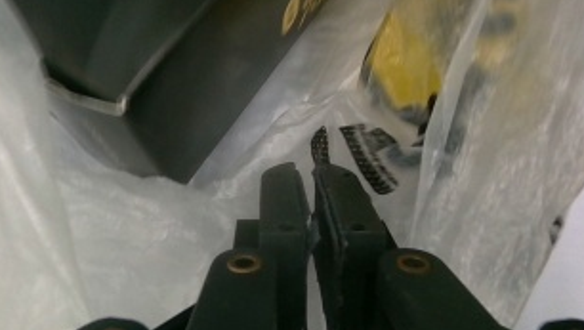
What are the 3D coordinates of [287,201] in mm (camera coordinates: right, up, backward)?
(-1, -8, -90)

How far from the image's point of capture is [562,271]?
129 millimetres

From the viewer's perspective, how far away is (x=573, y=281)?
0.436 ft

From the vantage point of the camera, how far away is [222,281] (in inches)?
2.65

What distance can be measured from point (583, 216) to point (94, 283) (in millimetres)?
163

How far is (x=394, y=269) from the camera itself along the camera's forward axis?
2.73 inches

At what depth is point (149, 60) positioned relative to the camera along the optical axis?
0.318ft

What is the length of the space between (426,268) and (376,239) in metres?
0.010

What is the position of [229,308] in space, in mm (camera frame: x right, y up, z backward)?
(-9, -21, -61)

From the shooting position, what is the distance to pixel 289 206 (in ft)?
0.287

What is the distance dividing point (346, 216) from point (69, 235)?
11.5cm

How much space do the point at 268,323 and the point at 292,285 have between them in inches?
0.79

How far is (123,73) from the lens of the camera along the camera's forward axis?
0.314 feet

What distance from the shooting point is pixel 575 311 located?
0.131 m

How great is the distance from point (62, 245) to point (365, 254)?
0.399 feet

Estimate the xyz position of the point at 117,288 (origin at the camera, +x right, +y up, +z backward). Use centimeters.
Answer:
(-5.9, -4.2, -13.4)

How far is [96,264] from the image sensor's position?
139 millimetres
